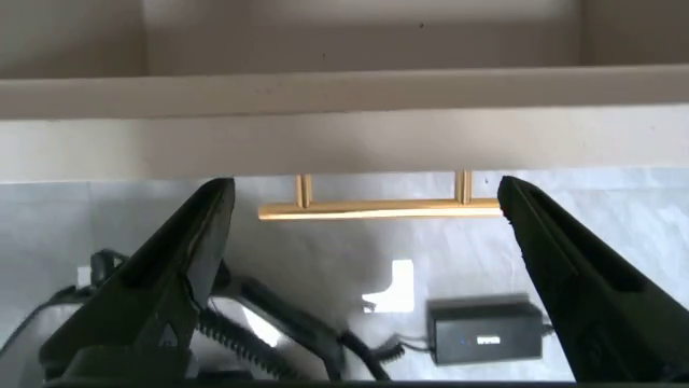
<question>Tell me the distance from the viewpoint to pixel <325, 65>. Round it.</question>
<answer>Around 28 centimeters.</answer>
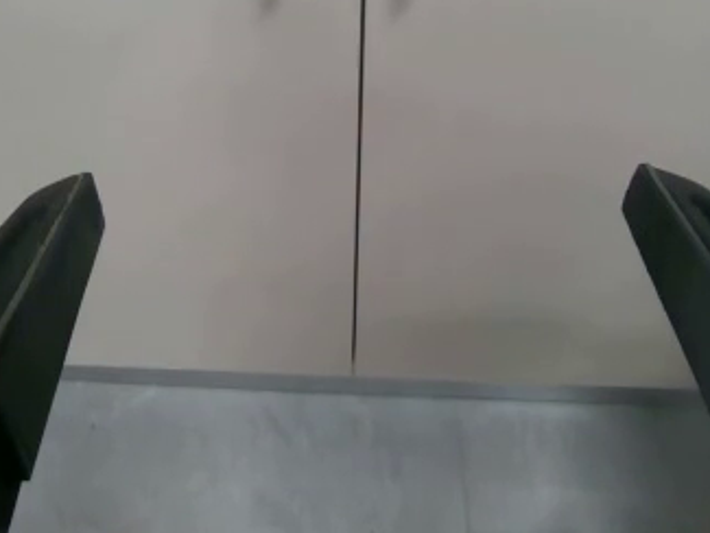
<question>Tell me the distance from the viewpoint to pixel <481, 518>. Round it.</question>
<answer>Around 82 centimeters.</answer>
